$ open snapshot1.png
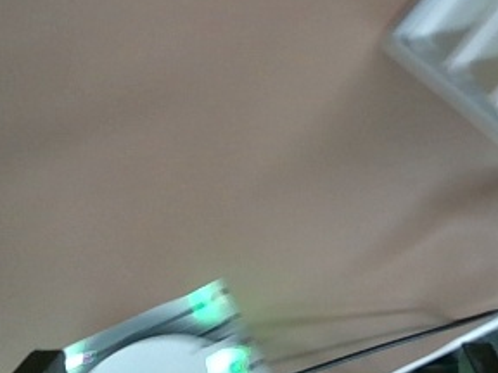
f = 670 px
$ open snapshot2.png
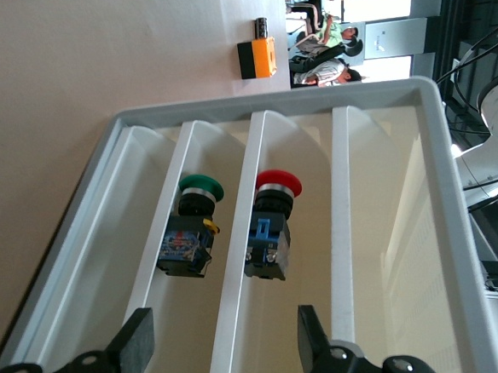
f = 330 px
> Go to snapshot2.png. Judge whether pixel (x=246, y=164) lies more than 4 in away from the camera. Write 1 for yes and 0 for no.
1
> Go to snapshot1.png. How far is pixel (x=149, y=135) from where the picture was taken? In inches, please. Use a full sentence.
The camera depth at pixel (x=149, y=135) is 22.1 in.
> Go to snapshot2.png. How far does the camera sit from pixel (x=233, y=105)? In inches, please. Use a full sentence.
Measured from the camera, pixel (x=233, y=105) is 11.1 in away.
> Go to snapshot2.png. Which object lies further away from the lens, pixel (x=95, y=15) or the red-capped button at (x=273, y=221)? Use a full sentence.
Of pixel (x=95, y=15) and the red-capped button at (x=273, y=221), the more remote from the camera is pixel (x=95, y=15).
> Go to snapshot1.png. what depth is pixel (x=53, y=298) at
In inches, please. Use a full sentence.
In camera coordinates, pixel (x=53, y=298) has a depth of 24.8 in.
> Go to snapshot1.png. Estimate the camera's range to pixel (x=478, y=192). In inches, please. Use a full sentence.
Seen from the camera, pixel (x=478, y=192) lies at a depth of 27.5 in.
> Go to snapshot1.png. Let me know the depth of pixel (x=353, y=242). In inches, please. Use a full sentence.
Looking through the camera, pixel (x=353, y=242) is about 27.2 in away.
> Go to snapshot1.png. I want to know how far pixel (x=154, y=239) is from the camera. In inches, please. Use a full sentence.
Along the camera's viewing axis, pixel (x=154, y=239) is 24.5 in out.
